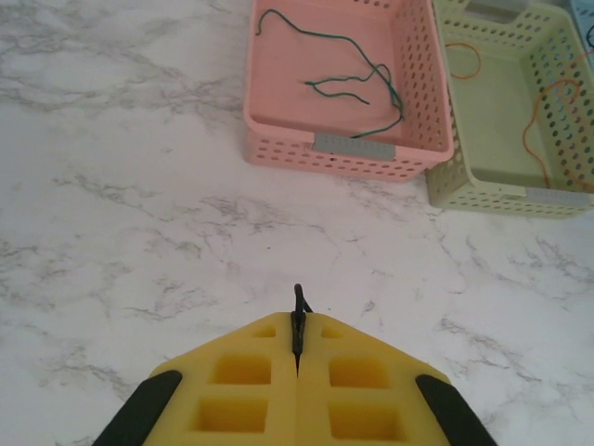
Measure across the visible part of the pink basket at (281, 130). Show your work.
True size ≈ 22.3 cm
Edge pixels: (247, 91), (446, 91)
Size in the image = 446 - 247 = 199 px
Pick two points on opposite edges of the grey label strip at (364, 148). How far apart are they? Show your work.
True size ≈ 7.9 cm
Edge pixels: (314, 142), (395, 153)
Size in the image = √((395 - 314)² + (153 - 142)²) = 82 px
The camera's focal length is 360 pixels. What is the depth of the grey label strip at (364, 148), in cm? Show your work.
Depth = focal length × true size / size in the image = 360 × 7.9 / 82 = 34.7 cm
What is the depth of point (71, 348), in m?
0.302
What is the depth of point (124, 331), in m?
0.316
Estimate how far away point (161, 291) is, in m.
0.333
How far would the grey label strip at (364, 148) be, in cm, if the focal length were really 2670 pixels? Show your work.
Depth = focal length × true size / size in the image = 2670 × 7.9 / 82 = 257.2 cm
